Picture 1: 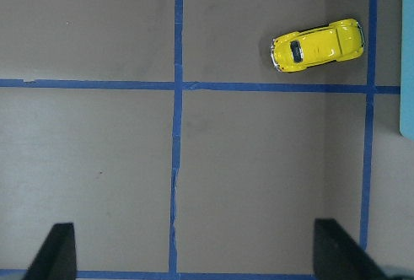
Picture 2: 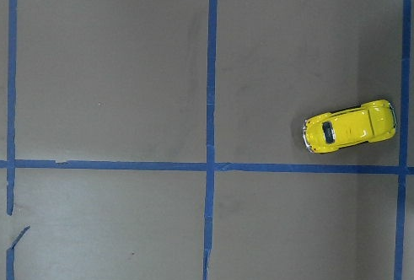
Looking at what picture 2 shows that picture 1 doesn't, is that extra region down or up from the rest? up
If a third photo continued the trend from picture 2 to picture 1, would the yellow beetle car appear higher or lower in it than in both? higher
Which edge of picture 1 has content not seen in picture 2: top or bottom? bottom
